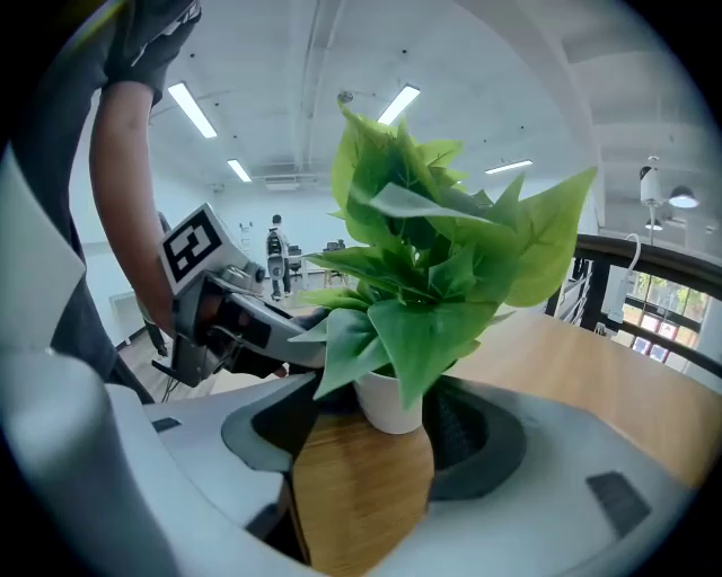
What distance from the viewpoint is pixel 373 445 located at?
138mm

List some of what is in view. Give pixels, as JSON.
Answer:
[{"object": "white pot", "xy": [389, 405]}]

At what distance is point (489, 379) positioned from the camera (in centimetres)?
20.3
